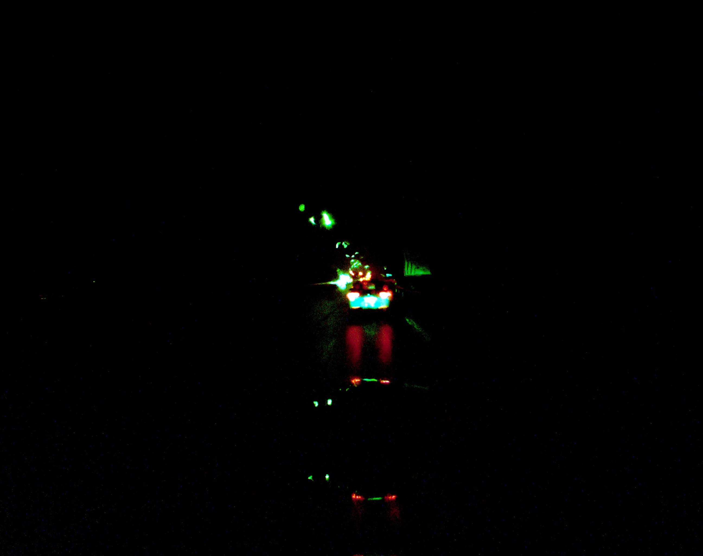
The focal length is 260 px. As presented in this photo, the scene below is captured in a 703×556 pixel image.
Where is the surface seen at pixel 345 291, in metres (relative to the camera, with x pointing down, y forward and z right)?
(0.58, 10.08, -0.40)

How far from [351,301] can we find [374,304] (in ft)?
2.87

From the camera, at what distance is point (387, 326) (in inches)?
325

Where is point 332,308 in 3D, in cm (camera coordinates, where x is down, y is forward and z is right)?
(163, 1364, -124)

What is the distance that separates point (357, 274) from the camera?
61931 millimetres

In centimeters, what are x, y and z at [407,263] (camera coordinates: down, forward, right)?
(-106, 2134, 411)

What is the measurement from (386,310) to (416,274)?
12.1 meters

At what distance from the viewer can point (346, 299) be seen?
999 centimetres

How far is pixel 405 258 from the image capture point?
70.1 feet

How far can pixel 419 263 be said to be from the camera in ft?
69.9

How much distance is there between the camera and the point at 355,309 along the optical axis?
987 centimetres

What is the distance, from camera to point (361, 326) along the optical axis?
9803mm

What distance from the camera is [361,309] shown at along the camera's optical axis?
9.81m

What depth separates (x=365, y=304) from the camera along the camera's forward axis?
388 inches
